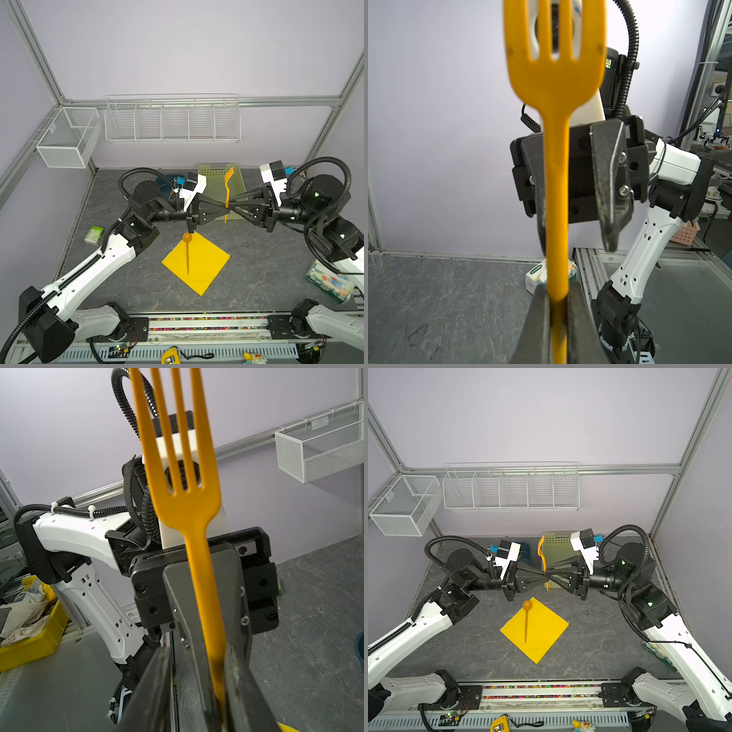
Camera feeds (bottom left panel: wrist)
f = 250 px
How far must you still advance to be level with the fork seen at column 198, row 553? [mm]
15 mm from the fingertips.
